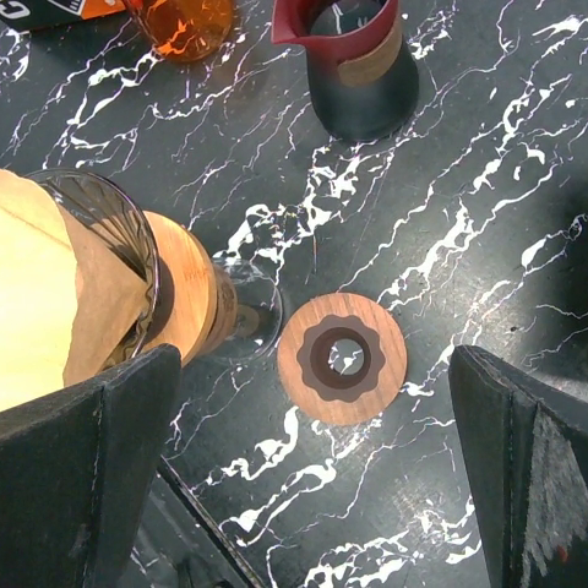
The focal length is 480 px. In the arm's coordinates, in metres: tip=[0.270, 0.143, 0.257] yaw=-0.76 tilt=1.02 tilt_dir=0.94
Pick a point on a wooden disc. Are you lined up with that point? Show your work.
Wooden disc: pixel (327, 319)
Where the gripper would land, going straight down: (383, 357)
Error right in the image: about -0.042 m
Error up in the image: about 0.029 m
Image right, in the arm's axes = (cos(yaw), sin(yaw)) = (cos(-0.76), sin(-0.76)) = (0.725, -0.689)
Image up, in the arm's axes = (-sin(yaw), cos(yaw)) = (0.689, 0.725)
Move = error right * image right + error up * image up = -0.042 * (0.725, -0.689) + 0.029 * (0.689, 0.725) = (-0.010, 0.050) m
Goal = tip + move = (0.270, 0.143) + (-0.010, 0.050) = (0.260, 0.193) m
Distance to move = sqrt((-0.010)^2 + 0.050^2) = 0.051 m
Lined up (within 0.02 m)? 0.051 >= 0.02, so no
